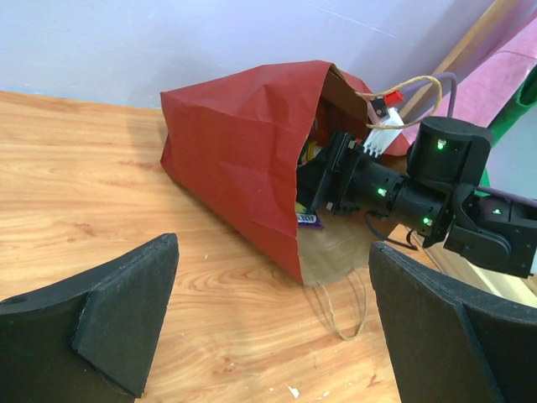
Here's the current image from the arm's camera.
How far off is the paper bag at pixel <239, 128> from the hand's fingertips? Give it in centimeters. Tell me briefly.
Roughly 22.1 centimeters.
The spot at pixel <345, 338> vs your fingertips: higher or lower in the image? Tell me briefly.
The spot at pixel <345, 338> is lower in the image.
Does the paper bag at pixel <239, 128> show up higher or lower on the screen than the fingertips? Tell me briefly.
In the picture, the paper bag at pixel <239, 128> appears higher than the fingertips.
